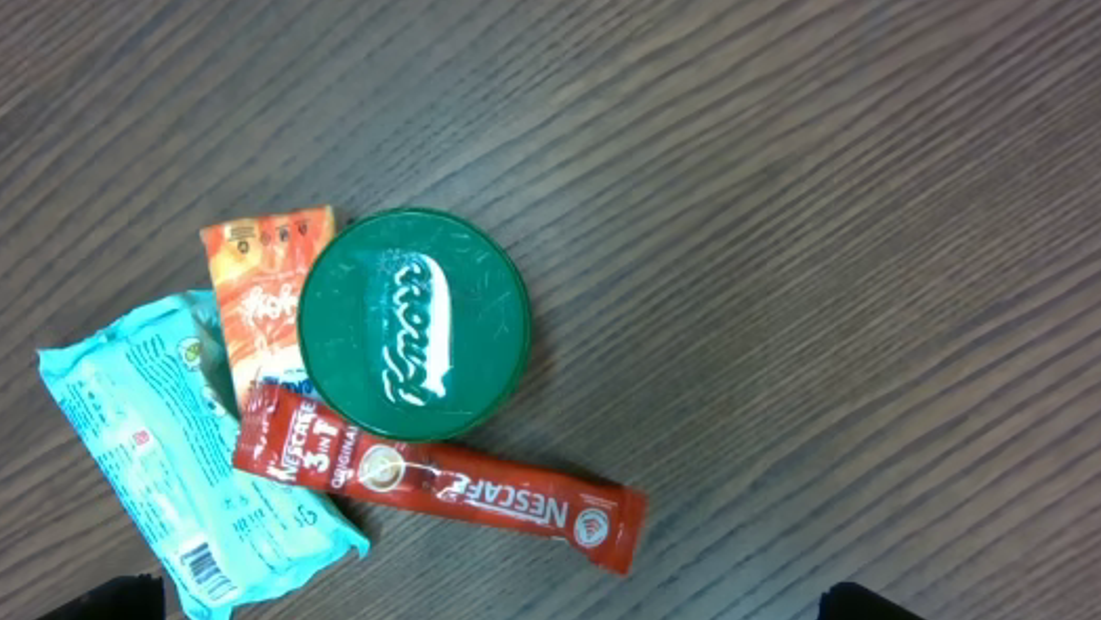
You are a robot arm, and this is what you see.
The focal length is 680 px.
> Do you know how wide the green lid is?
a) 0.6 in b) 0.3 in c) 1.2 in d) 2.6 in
d)
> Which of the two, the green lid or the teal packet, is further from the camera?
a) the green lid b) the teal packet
b)
